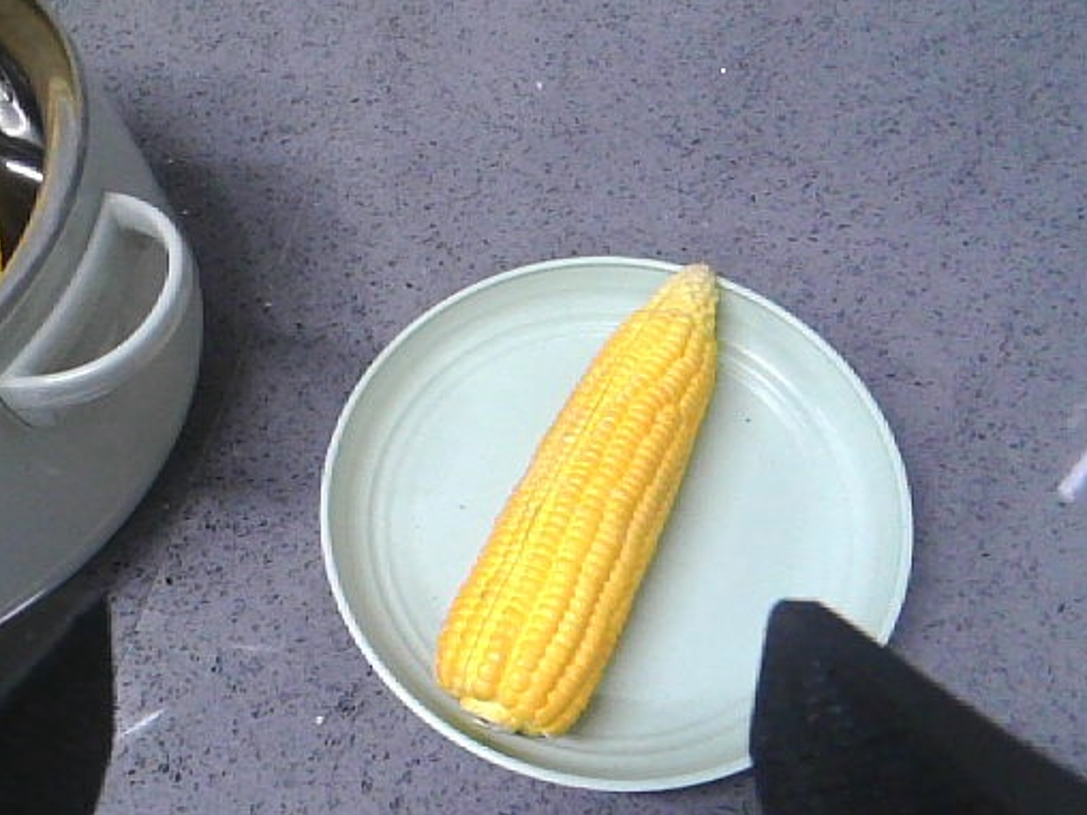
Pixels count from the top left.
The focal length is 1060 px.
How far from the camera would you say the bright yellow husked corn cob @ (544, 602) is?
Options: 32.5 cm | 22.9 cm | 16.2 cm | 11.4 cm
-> 32.5 cm
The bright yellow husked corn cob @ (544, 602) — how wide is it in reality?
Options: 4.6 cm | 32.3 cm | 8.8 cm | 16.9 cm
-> 4.6 cm
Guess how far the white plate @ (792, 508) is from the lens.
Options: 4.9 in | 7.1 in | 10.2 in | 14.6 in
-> 14.6 in
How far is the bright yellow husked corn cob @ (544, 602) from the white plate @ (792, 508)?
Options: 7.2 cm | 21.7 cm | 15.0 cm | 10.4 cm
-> 10.4 cm
